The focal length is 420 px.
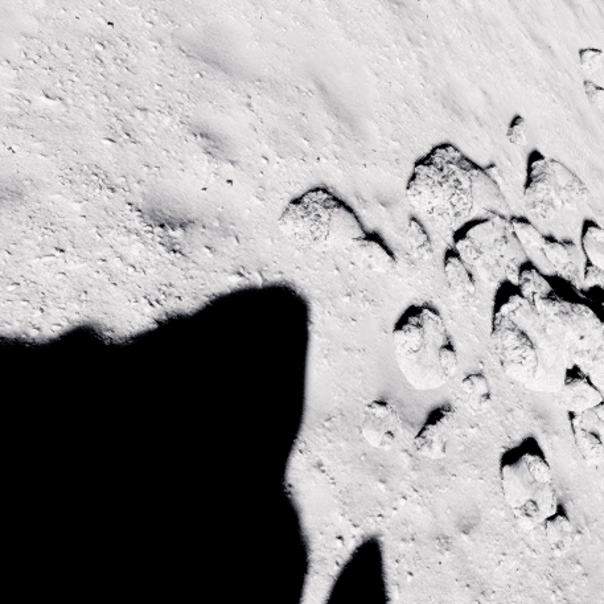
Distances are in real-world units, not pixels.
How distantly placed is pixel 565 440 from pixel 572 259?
319cm

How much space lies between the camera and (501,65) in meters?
8.35

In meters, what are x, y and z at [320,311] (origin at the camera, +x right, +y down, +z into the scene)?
(0.22, 0.10, 4.76)

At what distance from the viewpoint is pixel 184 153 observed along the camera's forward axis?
4532 millimetres

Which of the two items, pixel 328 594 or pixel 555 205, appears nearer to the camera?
pixel 328 594

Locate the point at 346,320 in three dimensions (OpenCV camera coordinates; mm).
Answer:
(537, 215, 4892)

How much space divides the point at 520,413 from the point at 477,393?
35.2 inches

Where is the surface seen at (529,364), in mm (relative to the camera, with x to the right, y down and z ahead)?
(3158, 860, 5677)

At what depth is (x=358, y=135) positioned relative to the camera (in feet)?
19.2

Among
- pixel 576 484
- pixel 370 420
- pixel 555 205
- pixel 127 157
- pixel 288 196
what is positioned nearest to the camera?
pixel 127 157

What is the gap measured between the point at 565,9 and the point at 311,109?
32.2ft

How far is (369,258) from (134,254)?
2622 millimetres

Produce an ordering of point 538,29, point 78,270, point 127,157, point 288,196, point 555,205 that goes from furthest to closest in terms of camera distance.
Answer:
point 538,29
point 555,205
point 288,196
point 127,157
point 78,270

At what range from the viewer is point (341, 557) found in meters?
4.12

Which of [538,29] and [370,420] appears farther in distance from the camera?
[538,29]

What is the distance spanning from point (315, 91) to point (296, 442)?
14.8 ft

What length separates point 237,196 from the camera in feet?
15.4

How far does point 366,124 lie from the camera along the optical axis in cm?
600

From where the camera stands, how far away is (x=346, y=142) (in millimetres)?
5709

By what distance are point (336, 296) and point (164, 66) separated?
3.18 meters

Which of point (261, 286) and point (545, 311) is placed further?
point (545, 311)

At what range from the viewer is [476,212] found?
6.30 metres

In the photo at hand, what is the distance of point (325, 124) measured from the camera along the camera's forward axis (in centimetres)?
561
